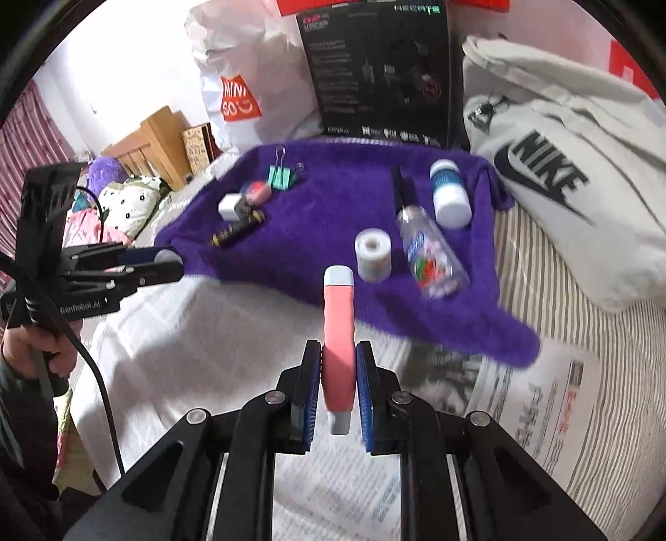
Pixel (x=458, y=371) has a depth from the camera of 163 mm.
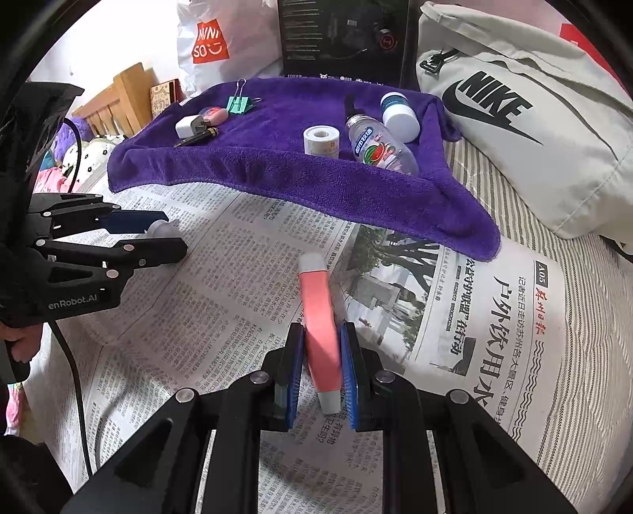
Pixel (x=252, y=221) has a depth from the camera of 168 mm.
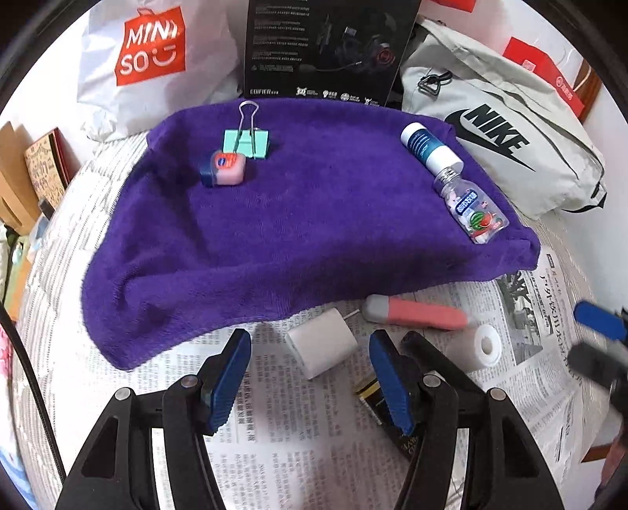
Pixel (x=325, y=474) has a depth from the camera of 97 mm.
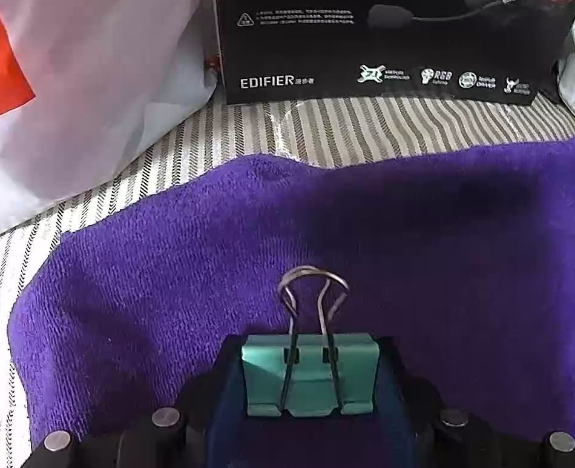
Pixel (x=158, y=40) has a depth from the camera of 138 mm.
